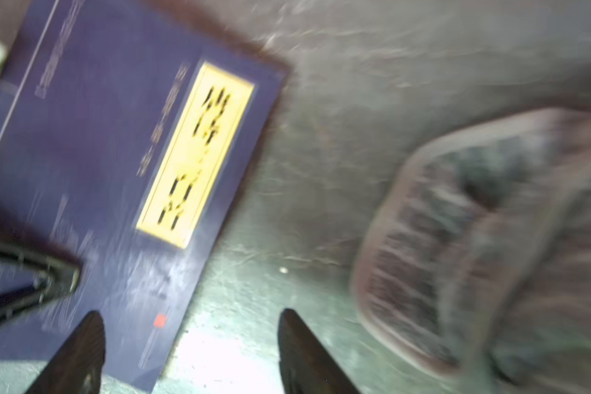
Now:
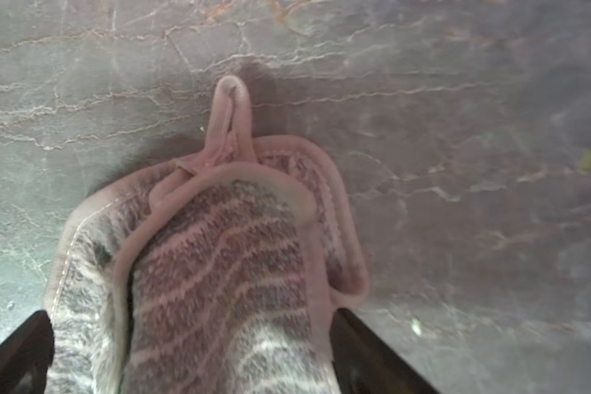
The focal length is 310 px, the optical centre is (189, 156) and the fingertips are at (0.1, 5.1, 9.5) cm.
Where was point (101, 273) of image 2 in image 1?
[467, 197]
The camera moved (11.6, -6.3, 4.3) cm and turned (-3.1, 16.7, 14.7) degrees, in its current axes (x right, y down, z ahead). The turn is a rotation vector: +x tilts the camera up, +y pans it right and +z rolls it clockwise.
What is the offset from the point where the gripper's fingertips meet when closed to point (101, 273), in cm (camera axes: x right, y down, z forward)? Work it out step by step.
Match in image 1: (467, 197)
Lens distortion: small
Corrected for the turn = (467, 197) rotated by (3.1, -16.7, -14.7) degrees = (334, 126)
Shift in x = 334 − 101 = 233 px
Pixels from centre = 334 − 189 = 145 px
Depth = (focal length × move right − pixels from centre × move ahead) / shift = (310 × 11.6 − 145 × 4.3) / 233 = (3596 − 623.5) / 233 = 2972.5 / 233 = 12.8 cm
Right of the camera ≈ -3.6 cm
Down from the camera ≈ 4.5 cm
Offset = (right, down, depth) − fingertips = (-3.6, 4.5, 12.8) − (0.1, 5.1, 9.5) = (-3.7, -0.6, 3.3) cm
Between the fingers? no
